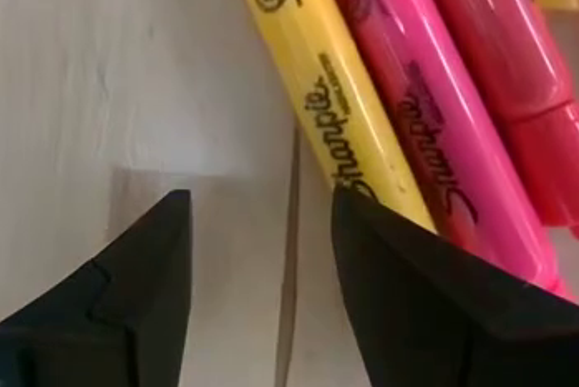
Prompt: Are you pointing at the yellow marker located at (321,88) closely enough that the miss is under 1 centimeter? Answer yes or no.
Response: No

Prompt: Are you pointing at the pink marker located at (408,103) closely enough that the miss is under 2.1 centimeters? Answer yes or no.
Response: No

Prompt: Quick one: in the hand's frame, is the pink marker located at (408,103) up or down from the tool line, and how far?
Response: Up 0.02 meters

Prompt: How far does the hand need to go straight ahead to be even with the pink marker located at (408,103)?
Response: 0.01 meters

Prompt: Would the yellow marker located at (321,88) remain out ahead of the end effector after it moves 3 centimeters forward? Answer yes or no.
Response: No

